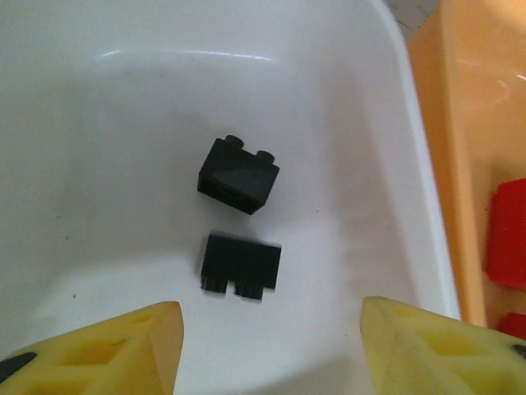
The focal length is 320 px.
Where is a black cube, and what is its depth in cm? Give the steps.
Location: (238, 177)
Edge pixels: (206, 159), (271, 189)
Apparent size = sqrt((271 - 206)^2 + (189 - 159)^2) = 72 px
Real size: about 3.1 cm
Distance = focal length * real size / apparent size = 320 * 3.1 / 72 = 13.8 cm
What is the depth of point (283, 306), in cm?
16.3
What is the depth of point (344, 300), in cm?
16.8
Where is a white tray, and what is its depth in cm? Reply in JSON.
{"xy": [121, 90], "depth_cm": 16.3}
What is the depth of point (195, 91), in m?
0.173
